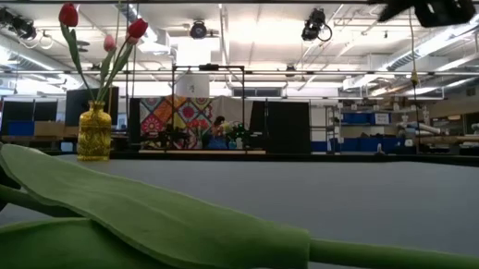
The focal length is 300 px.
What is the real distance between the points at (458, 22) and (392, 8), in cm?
9.8
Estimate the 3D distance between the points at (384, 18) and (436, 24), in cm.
10.5
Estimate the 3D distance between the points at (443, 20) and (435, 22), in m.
0.012
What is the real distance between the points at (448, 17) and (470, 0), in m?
0.032
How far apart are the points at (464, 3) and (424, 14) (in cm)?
5.7
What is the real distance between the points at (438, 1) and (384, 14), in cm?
8.5
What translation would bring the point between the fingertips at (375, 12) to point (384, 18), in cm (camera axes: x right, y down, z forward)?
0.9, 0.5, 0.2
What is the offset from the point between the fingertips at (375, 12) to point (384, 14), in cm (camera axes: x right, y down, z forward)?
1.2, 0.0, 0.6
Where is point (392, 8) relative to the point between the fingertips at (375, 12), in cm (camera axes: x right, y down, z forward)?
1.8, -0.4, 0.2
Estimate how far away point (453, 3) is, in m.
0.347
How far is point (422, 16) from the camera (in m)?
0.374
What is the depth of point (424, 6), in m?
0.374
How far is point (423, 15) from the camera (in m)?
0.375
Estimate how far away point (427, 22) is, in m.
0.377
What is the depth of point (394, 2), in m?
0.321
